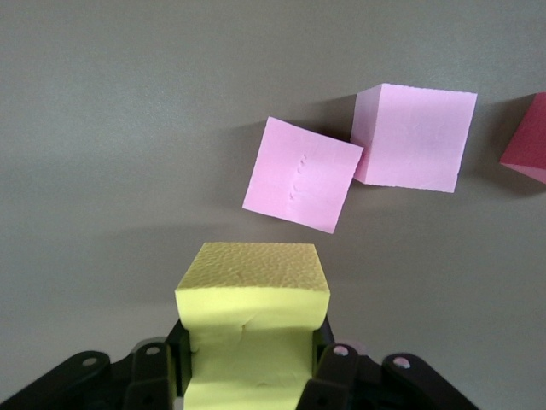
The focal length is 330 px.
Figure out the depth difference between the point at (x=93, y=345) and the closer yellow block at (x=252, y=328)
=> ~17.5 centimetres
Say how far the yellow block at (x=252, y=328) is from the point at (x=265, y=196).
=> ~9.9 centimetres
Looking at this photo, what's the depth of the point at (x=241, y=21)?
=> ~24.3 centimetres
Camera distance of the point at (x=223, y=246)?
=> ~18.2 centimetres
